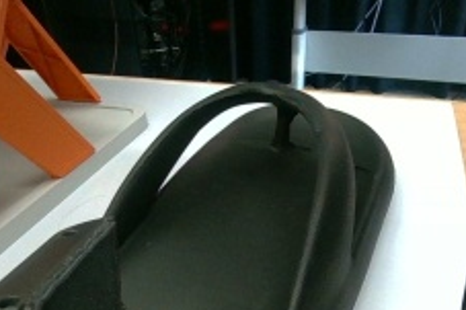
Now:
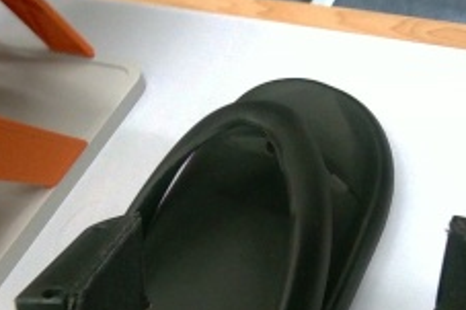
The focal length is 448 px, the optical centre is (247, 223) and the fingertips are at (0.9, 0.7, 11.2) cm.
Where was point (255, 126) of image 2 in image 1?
[269, 95]
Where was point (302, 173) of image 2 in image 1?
[327, 122]
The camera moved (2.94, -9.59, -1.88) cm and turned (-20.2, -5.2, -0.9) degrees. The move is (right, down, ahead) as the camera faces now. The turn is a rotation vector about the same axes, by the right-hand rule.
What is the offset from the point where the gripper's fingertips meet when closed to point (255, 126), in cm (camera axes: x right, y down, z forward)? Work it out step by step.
Same point in image 1: (269, 95)
Lens distortion: small
With the camera's turn undone = (269, 95) rotated by (20.2, 5.2, 0.9) degrees = (323, -106)
Disparity in y = -106 - 126 = -232 px
Pixels from centre = -106 - 223 = -329 px
Depth = (focal length * move down - pixels from centre * move ahead) / disparity = (448 * (-9.59) - (-329) * (-1.88)) / (-232) = (-4296.32 - 618.52) / (-232) = -4914.84 / (-232) = 21.2 cm
Right of the camera = (x - centre x) * depth / focal length = (255 - 247) * 21.2 / 448 = 0.4 cm
Down from the camera = (y - centre y) * depth / focal length = (126 - 223) * 21.2 / 448 = -4.6 cm
From the fingertips = (right, down, depth) - fingertips = (0.4, -4.6, 21.2) - (0.9, 0.7, 11.2) = (-0.5, -5.3, 10.0) cm
Between the fingers? no
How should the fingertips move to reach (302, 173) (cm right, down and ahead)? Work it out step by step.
Same point in image 1: (327, 122)
Lens distortion: small
With the camera's turn undone = (327, 122) rotated by (20.2, 5.2, 0.9) degrees = (390, -70)
Disparity in y = -70 - 173 = -243 px
Pixels from centre = -70 - 223 = -293 px
Depth = (focal length * move down - pixels from centre * move ahead) / disparity = (448 * (-9.59) - (-293) * (-1.88)) / (-243) = (-4296.32 - 550.84) / (-243) = -4847.16 / (-243) = 19.9 cm
Right of the camera = (x - centre x) * depth / focal length = (302 - 247) * 19.9 / 448 = 2.4 cm
Down from the camera = (y - centre y) * depth / focal length = (173 - 223) * 19.9 / 448 = -2.2 cm
From the fingertips = (right, down, depth) - fingertips = (2.4, -2.2, 19.9) - (0.9, 0.7, 11.2) = (1.5, -2.9, 8.7) cm
Between the fingers? no
